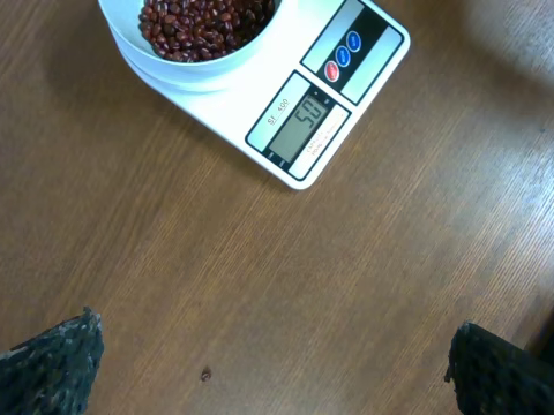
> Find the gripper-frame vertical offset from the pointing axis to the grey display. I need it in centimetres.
Up by 1.0cm
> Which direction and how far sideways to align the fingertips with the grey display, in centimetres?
Right by 2.2cm
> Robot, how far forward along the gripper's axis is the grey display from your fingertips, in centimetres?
22.2cm
